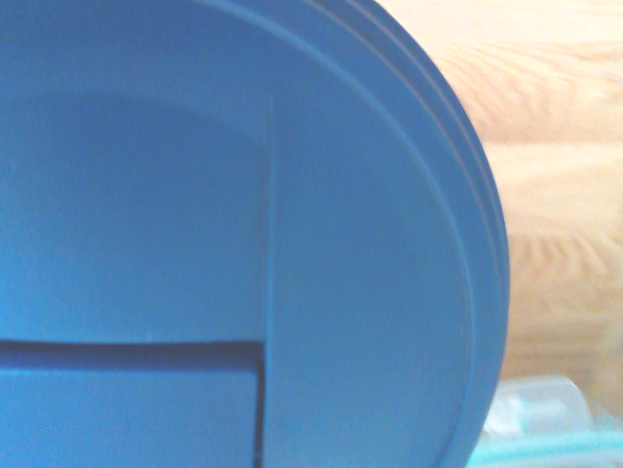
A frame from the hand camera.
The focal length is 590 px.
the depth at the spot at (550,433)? About 29.3 centimetres.
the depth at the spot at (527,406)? About 30.4 centimetres.
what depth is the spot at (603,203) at About 32.0 centimetres.
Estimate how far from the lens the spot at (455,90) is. About 30.5 centimetres.
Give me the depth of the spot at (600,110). About 30.6 centimetres.
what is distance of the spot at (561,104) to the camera About 30.6 centimetres.
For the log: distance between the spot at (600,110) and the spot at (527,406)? About 15.6 centimetres.
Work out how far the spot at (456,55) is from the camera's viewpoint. About 30.1 centimetres.
